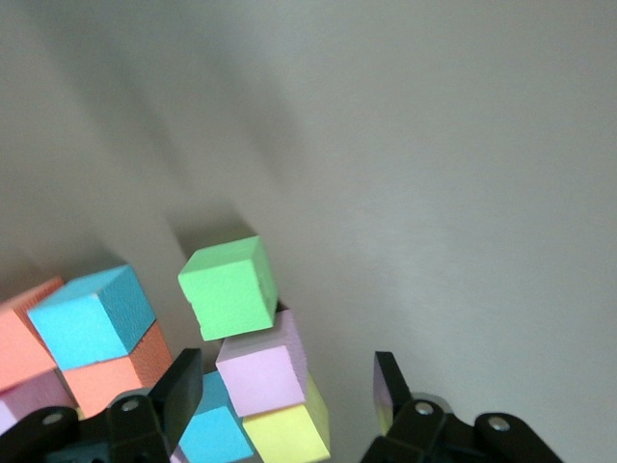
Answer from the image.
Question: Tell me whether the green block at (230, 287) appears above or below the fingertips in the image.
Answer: The green block at (230, 287) appears above the fingertips in the image.

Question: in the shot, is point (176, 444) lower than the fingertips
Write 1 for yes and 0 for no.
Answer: 1.

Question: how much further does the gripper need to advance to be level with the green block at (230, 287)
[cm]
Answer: I'd say 11.6 centimeters.

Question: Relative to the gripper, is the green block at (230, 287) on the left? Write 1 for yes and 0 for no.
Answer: 1

